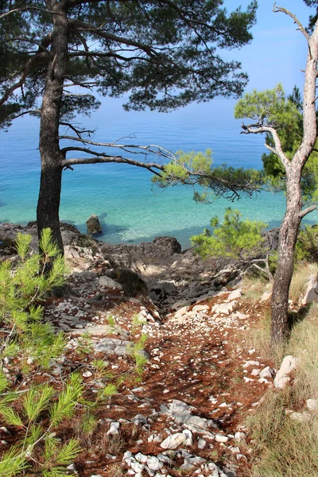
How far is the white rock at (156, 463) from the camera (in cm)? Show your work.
Opposite edges: (146, 463), (163, 463)
Actual size ≈ 14.6 cm
Size in the image = 163 - 146 = 17 px
Focal length ≈ 370 px
Depth = focal length * actual size / size in the image = 370 * 14.6 / 17 = 317.8 cm
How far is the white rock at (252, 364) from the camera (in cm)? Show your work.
Opposite edges: (242, 365), (259, 362)
Actual size ≈ 25.9 cm
Size in the image = sqrt((259 - 242)^2 + (365 - 362)^2) = 17 px
Depth = focal length * actual size / size in the image = 370 * 25.9 / 17 = 563.7 cm
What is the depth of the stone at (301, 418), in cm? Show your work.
Opposite edges: (289, 416), (311, 415)
Actual size ≈ 23.0 cm
Size in the image = sqrt((311 - 289)^2 + (416 - 415)^2) = 22 px
Depth = focal length * actual size / size in the image = 370 * 23.0 / 22 = 386.8 cm
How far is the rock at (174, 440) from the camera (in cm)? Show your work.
Opposite edges: (163, 449), (183, 433)
Actual size ≈ 25.2 cm
Size in the image = sqrt((183 - 163)^2 + (449 - 433)^2) = 26 px
Depth = focal length * actual size / size in the image = 370 * 25.2 / 26 = 358.6 cm
